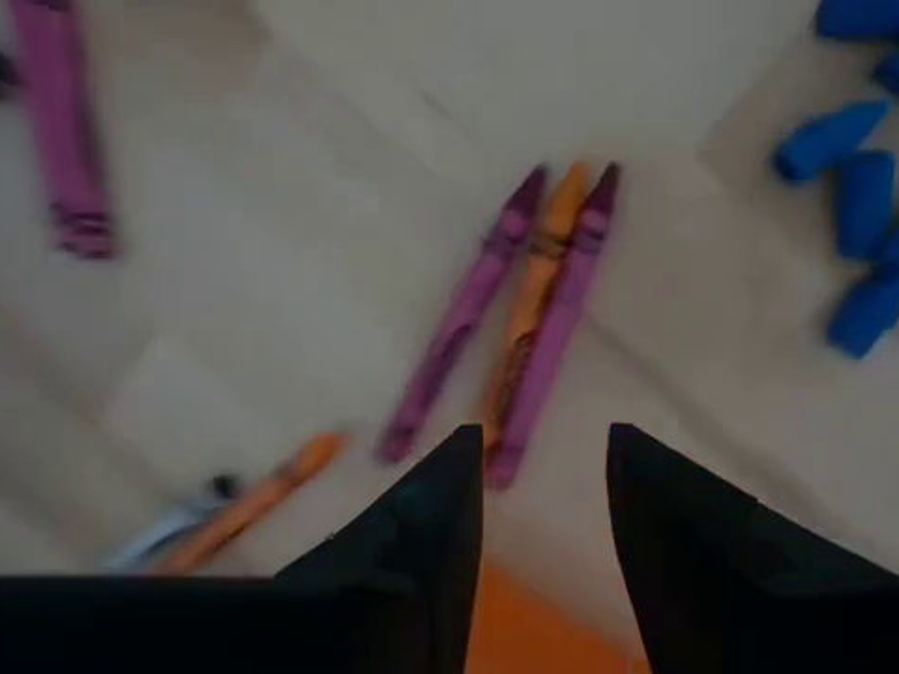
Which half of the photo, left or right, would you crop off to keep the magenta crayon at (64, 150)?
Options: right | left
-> right
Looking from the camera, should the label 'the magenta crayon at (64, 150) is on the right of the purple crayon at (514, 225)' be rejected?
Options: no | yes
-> yes
